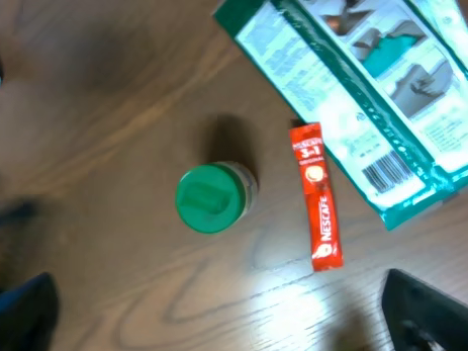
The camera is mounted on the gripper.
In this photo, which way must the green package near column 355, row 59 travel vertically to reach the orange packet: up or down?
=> down
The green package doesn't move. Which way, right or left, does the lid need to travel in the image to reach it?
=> right
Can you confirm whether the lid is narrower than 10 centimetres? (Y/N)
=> Y
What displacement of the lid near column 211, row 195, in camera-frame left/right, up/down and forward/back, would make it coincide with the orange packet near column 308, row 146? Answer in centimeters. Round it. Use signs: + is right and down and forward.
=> (+10, -5, +3)
